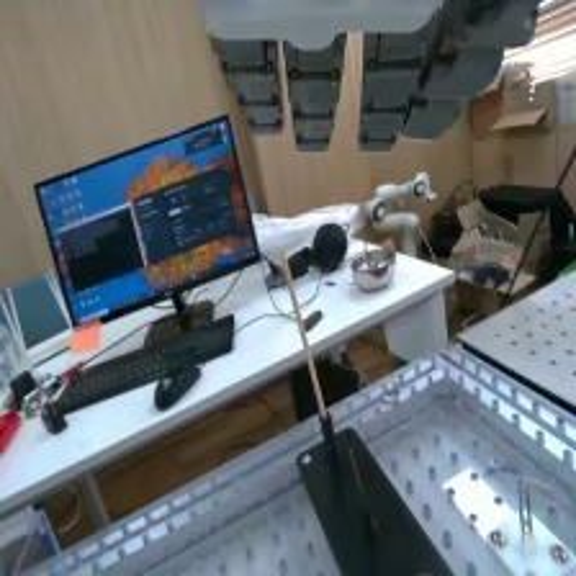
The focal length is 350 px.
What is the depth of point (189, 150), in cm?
98.0
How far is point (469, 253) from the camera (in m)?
2.146
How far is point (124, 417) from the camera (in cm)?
71.0
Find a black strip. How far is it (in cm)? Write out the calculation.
Position in the image: (374, 515)
Edges: (329, 545), (399, 497)
Span in pixels = √((399 - 329)² + (545 - 497)²) = 85 px
Physical span ≈ 6.7 cm
Distance from the camera = focal length · physical span / span in pixels = 350 · 6.7 / 85 = 27.6 cm
